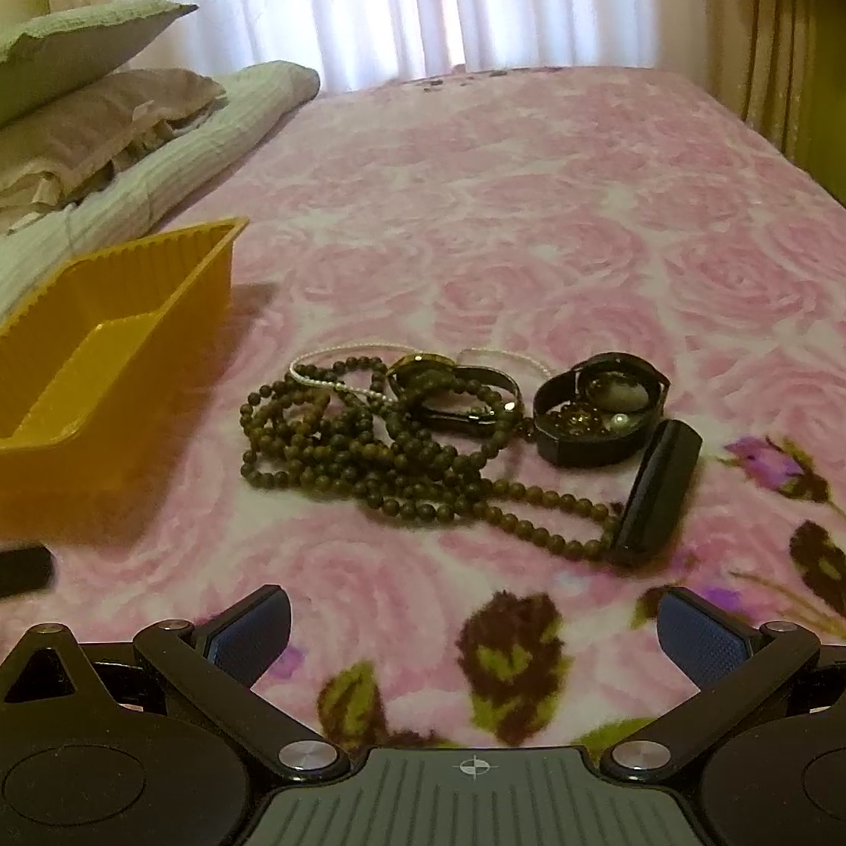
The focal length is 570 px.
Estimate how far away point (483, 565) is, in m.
0.23
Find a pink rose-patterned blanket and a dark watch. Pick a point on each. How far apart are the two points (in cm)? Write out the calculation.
Pink rose-patterned blanket: pixel (549, 215), depth ≈ 48.1 cm
Dark watch: pixel (595, 414), depth ≈ 27.2 cm
Difference across the image ≈ 19.7 cm
Depth difference = 48.1 − 27.2 = 20.9 cm
Total distance = √(difference across the image² + depth difference²) = √(19.7² + 20.9²) = 28.7 cm
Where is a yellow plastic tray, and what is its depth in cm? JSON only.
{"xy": [55, 407], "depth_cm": 35.4}
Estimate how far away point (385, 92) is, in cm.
106.8
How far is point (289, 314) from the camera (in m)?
0.40
